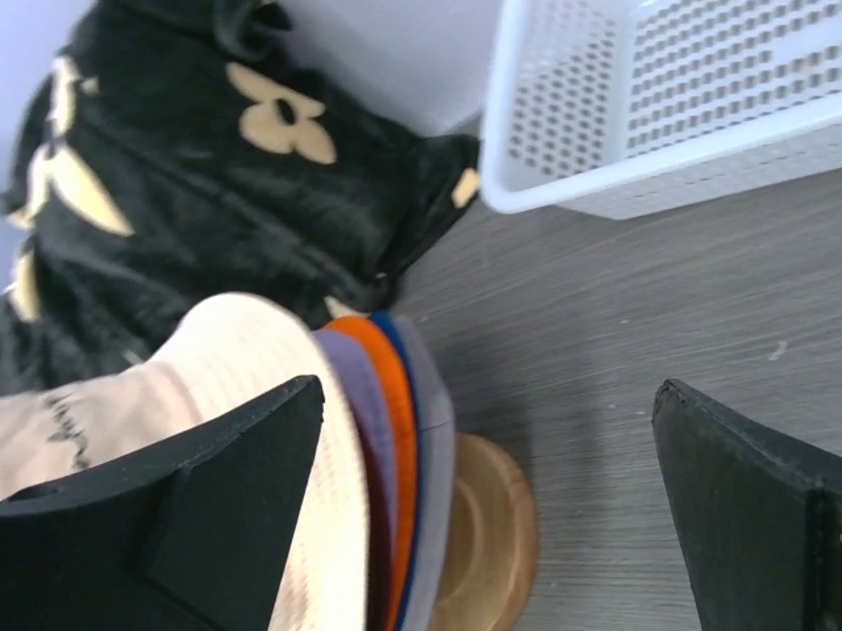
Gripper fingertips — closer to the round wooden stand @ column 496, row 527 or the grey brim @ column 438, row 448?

grey brim

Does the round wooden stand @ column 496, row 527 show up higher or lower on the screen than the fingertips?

lower

